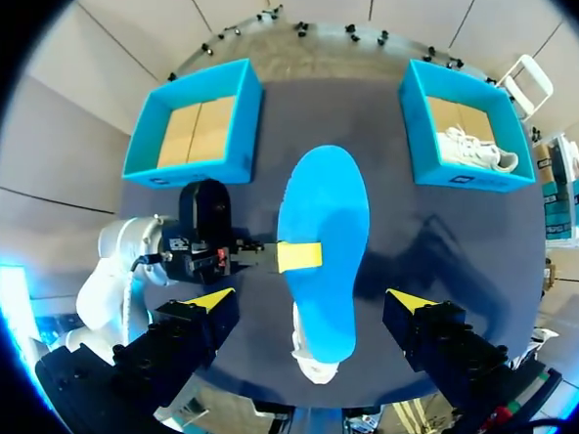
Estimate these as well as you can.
Q1. Find how much deeper the spot at pixel (370, 271) is than the spot at pixel (312, 214) in this image. Tell me briefly.
A1. Close to 9.4 inches.

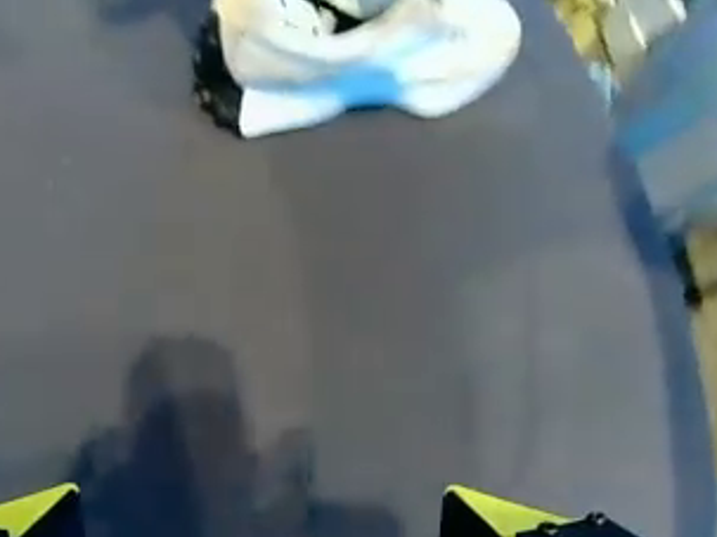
Q2. Find how much deeper the spot at pixel (609, 344) is than the spot at pixel (360, 457) in this image. Tell me briefly.
A2. Close to 3.7 inches.

